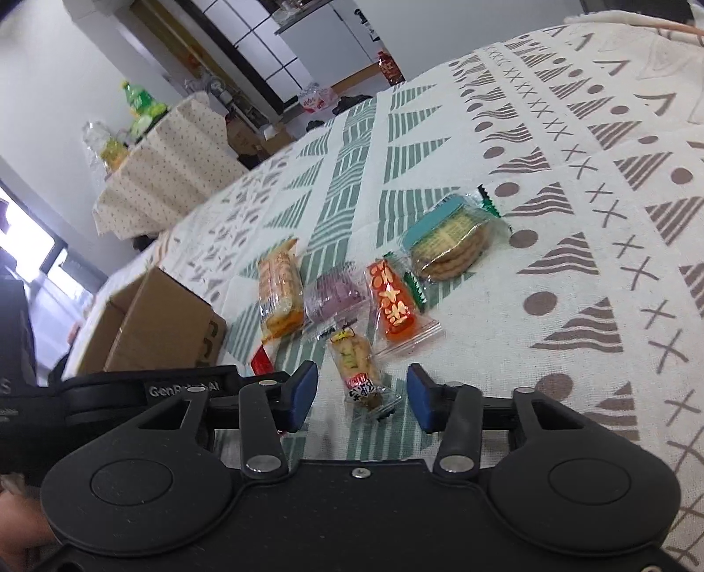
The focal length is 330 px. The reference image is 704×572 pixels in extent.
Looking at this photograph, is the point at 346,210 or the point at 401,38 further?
the point at 401,38

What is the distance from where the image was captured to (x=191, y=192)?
85.1cm

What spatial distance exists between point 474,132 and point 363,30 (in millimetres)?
2386

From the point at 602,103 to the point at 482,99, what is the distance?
13.0 centimetres

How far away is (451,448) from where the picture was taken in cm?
6.1

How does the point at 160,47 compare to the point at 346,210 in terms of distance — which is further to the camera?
the point at 160,47

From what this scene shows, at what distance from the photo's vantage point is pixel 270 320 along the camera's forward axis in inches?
9.02

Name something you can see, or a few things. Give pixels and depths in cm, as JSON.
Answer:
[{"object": "small yellow packet", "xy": [359, 370], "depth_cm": 15.8}, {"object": "orange packet", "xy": [394, 308], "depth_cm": 17.4}]

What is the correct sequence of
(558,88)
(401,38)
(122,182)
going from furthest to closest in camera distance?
(401,38)
(122,182)
(558,88)

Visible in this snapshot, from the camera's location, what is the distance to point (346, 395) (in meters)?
0.176

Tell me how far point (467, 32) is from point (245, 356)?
1447 mm

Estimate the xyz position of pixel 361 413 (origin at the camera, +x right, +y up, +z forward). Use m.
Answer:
(0.000, -0.065, 0.164)

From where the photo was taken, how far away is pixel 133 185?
741 millimetres

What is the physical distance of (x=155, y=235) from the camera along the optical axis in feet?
4.047

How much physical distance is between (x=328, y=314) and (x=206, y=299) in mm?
234

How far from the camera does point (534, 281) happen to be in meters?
0.154

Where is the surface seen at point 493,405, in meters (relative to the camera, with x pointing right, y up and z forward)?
(0.039, -0.035, 0.087)

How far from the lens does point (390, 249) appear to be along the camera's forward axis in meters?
0.232
